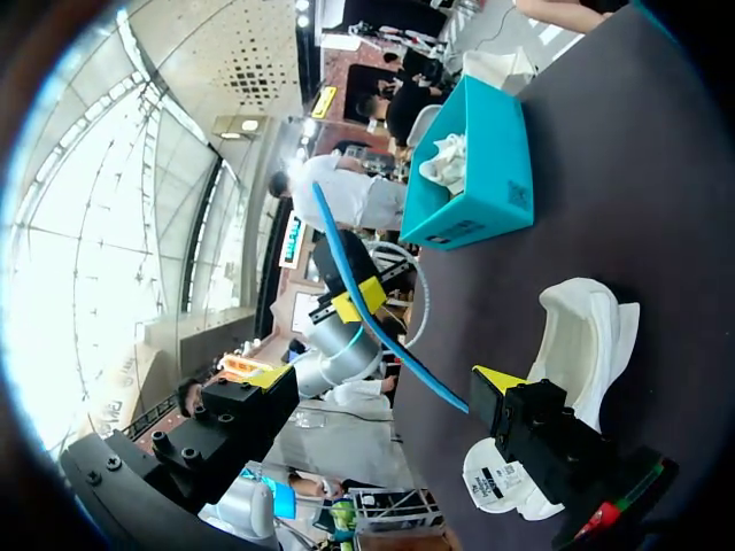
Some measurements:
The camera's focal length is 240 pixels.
As seen in the photo, which lies farther from the camera: the shoe at (586, 333) or the surface at (369, 429)?
Probably the surface at (369, 429).
Which has the lower depth value, the surface at (260, 403) or the surface at (469, 374)?
It's the surface at (260, 403).
Checking: how far is the surface at (447, 346) from my camera right now?
It's about 57.9 cm away.
How far apart are the shoe at (586, 333) and the surface at (469, 374) in real space, point to point?
It's about 32.8 cm.
Tell me the distance between the surface at (260, 403) and the surface at (447, 346).
Just about 55.9 cm.
camera to the surface at (192, 365) distance pls
The camera is 407.5 cm from the surface at (192, 365).
